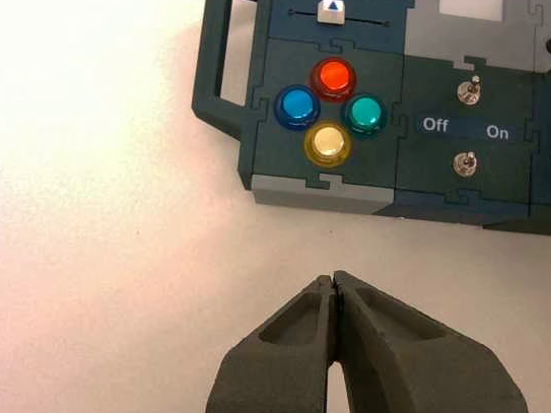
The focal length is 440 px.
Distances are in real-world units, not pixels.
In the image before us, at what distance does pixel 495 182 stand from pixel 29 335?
0.38 m

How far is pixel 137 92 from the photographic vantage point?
38.5 cm

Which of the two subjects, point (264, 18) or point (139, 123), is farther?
point (139, 123)

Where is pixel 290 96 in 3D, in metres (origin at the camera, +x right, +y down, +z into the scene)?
(0.011, -0.076, 0.305)

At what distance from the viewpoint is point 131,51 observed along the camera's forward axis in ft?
1.27

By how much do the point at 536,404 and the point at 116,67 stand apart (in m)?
0.47

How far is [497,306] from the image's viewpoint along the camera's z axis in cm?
37.9

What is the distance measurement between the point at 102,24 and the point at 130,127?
0.305 feet

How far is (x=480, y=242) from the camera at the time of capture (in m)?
0.38

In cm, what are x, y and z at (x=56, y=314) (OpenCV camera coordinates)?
(-17.7, 8.8, 36.5)

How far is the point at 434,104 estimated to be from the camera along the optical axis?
0.31 metres

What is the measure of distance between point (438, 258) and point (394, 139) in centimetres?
13.2

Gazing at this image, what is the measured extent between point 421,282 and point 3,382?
353 millimetres

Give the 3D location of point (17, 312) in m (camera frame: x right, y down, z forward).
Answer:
(-0.207, 0.086, 0.364)

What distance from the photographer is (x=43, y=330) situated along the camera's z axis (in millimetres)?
363

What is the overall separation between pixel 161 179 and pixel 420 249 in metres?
0.23

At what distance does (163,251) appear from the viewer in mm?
373

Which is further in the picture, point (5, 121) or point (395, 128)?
point (5, 121)

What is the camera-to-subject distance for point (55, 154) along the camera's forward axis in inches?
14.88

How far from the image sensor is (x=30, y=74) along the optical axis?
1.258ft

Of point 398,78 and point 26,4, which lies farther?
point 26,4
